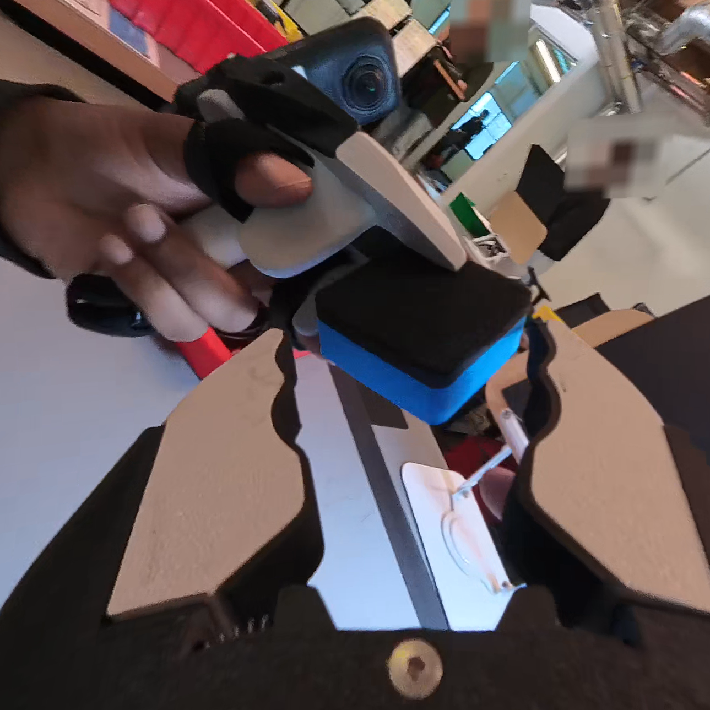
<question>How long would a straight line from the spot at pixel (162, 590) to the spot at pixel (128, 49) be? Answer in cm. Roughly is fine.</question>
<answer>80 centimetres</answer>
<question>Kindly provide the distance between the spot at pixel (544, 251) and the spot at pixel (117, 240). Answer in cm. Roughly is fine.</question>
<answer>229 centimetres</answer>
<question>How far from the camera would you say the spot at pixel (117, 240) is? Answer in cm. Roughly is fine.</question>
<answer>18 centimetres</answer>
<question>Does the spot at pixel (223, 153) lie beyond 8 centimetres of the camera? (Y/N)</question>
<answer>Y</answer>
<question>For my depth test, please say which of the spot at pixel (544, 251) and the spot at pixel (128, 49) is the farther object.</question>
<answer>The spot at pixel (544, 251)</answer>
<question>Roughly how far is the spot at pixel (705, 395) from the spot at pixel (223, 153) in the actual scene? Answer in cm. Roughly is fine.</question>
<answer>54 centimetres</answer>
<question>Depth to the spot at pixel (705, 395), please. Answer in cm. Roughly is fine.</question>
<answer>45 centimetres</answer>
